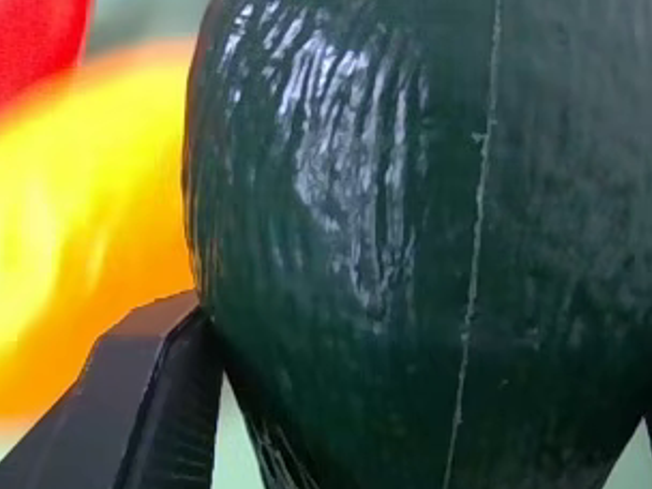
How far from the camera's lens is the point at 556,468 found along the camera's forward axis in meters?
0.08

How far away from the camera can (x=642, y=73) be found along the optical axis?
74 mm

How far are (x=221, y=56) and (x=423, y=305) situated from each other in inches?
1.22

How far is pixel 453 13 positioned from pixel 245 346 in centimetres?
3.5

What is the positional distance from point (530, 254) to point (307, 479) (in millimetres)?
30

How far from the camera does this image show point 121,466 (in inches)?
2.53

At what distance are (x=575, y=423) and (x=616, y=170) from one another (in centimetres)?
2.3

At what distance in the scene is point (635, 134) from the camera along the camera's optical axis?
0.237 ft

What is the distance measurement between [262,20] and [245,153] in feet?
0.04

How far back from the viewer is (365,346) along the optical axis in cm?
7.0

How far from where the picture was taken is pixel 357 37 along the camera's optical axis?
2.78 inches

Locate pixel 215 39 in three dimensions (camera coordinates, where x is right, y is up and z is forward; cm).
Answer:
(-1.1, 2.0, 8.2)

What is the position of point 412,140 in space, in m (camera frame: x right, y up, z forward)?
(0.007, 0.008, 0.067)

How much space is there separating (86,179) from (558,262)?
11.1 centimetres

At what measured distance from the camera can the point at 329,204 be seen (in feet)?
0.23

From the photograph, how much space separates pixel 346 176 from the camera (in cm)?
6.9

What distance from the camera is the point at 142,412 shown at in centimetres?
6.9

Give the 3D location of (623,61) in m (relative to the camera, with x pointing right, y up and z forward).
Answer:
(0.026, 0.016, 0.073)
